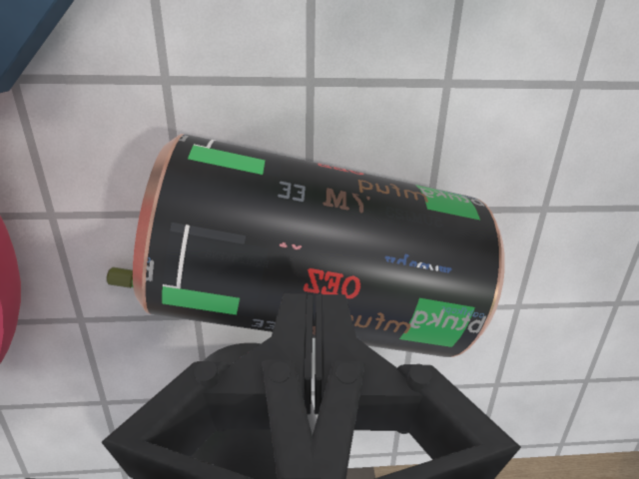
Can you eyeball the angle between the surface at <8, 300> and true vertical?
approx. 4 degrees
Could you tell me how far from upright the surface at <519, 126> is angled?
approx. 90 degrees
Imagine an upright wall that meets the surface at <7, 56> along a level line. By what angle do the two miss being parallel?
approx. 89 degrees
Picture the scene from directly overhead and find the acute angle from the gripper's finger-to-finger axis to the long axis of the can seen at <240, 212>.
approx. 13 degrees
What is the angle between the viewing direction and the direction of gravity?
approx. 27 degrees
